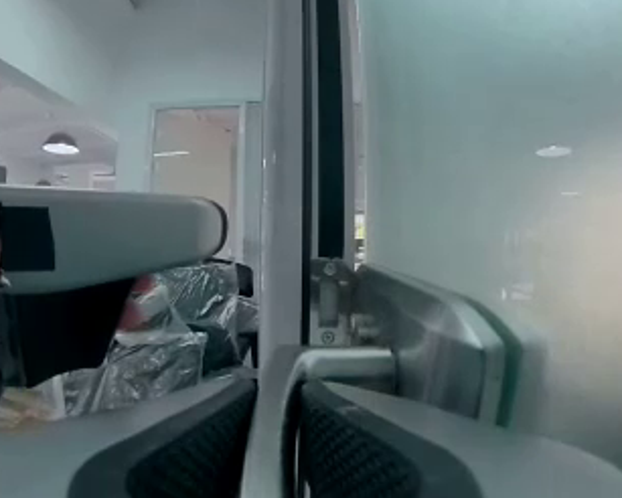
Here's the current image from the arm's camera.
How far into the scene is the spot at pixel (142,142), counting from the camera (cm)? Its depth is about 305.0 cm.
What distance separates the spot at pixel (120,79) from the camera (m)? The depth is 2.820 m.
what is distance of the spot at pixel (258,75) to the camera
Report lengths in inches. The depth is 116.4 in.
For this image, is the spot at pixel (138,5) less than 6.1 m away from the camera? Yes
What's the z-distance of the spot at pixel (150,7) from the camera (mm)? It's 2599 mm away.
